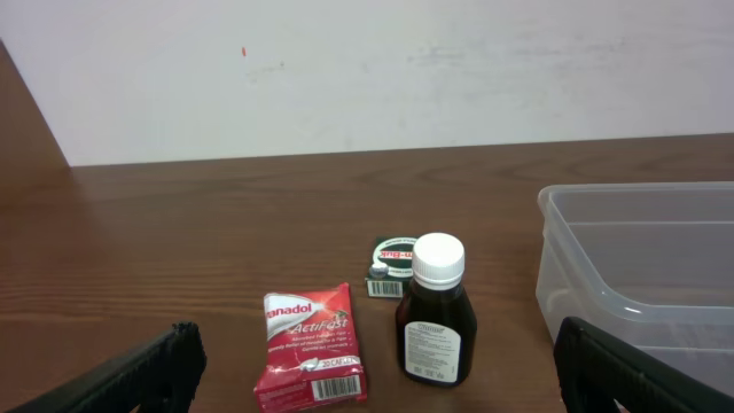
[request] After going 0.2 m forward, am I still short of the red Panadol pack?
[reply] No
[request] After going 0.06 m forward, am I still short of the white cap at [437, 248]?
[reply] Yes
[request] After going 0.4 m forward, am I still short of the container at [638, 258]?
[reply] No
[request] After going 0.11 m forward, am I still short of the small green box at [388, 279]?
[reply] Yes
